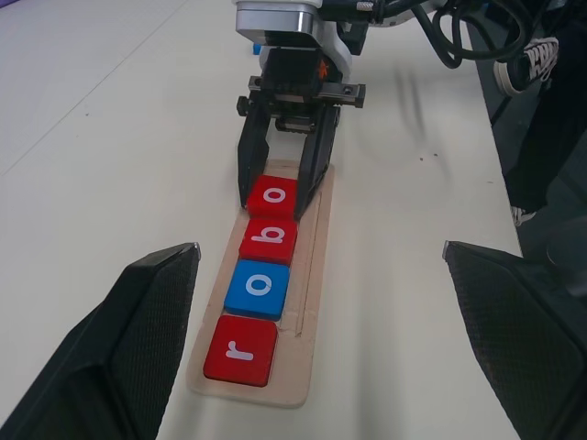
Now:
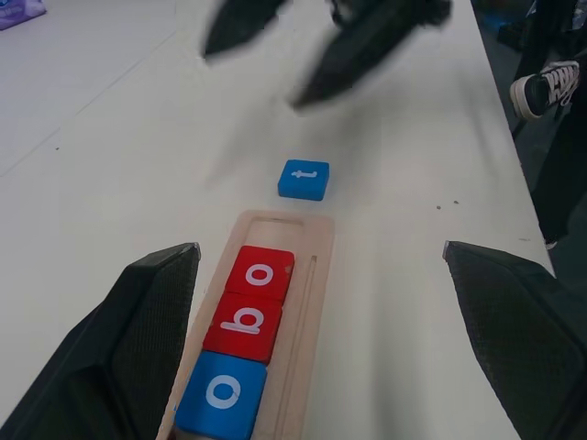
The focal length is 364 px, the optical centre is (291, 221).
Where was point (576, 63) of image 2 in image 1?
[556, 40]
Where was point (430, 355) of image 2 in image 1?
[412, 265]
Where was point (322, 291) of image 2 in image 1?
[327, 222]
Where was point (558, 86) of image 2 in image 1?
[538, 62]
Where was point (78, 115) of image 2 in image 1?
[98, 85]
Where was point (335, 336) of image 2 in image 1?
[339, 254]
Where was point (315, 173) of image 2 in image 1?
hidden
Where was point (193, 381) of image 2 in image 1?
[232, 284]
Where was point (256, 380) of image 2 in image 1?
[280, 282]
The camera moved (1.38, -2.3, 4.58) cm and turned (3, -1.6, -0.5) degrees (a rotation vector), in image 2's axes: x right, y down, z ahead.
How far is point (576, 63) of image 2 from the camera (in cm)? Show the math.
Same point in image 1: (556, 40)
Lens distortion: too large to triangulate
Depth ≈ 82.4 cm
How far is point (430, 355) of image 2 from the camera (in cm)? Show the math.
Same point in image 1: (412, 265)
Lens distortion: small
With the camera's turn undone = (412, 265) rotated by (-3, 1.6, 0.5) degrees = (424, 286)
Shift in y = 286 - 355 = -69 px
Pixels from centre = 286 - 221 = 65 px
Depth = (focal length * move down - pixels from centre * move ahead) / shift = (364 * (-2.3) - 65 * 4.58) / (-69) = (-837.2 - 297.7) / (-69) = -1134.9 / (-69) = 16.4 cm
